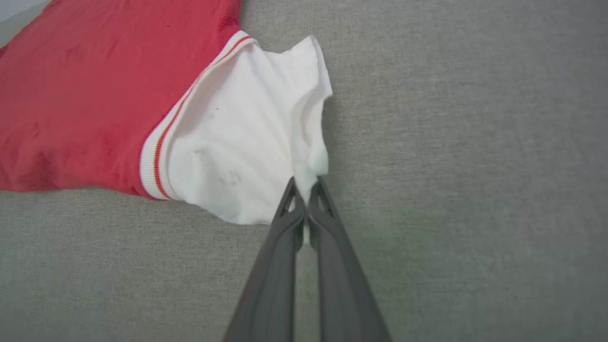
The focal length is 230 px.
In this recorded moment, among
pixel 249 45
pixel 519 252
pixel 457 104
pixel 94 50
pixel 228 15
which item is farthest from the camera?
pixel 94 50

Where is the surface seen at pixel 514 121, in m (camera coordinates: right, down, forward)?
(0.115, -0.025, 0.121)

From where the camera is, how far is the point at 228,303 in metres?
0.122

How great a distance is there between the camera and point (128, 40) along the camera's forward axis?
0.668ft

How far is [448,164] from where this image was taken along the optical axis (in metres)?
0.121

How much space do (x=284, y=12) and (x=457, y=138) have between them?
0.155 meters

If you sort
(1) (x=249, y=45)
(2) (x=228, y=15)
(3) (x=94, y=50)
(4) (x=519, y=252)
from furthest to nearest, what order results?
(3) (x=94, y=50) > (2) (x=228, y=15) > (1) (x=249, y=45) > (4) (x=519, y=252)

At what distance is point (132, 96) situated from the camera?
176mm

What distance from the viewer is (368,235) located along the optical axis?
11.9 centimetres

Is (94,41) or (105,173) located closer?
(105,173)

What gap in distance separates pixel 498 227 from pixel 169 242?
17.8 cm

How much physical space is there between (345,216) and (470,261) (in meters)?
0.062

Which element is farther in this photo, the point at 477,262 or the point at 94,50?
the point at 94,50

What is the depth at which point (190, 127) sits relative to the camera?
133 mm

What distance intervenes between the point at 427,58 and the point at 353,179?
0.091 meters

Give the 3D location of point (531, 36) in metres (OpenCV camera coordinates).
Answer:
(0.143, -0.082, 0.136)

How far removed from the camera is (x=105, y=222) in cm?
14.9

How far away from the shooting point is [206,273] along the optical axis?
0.129 meters

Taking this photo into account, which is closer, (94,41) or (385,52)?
(385,52)

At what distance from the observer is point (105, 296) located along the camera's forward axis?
0.139 m

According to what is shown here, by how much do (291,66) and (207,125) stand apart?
63 mm

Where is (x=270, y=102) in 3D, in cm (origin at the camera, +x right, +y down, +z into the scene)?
(-1.8, -3.7, 13.0)
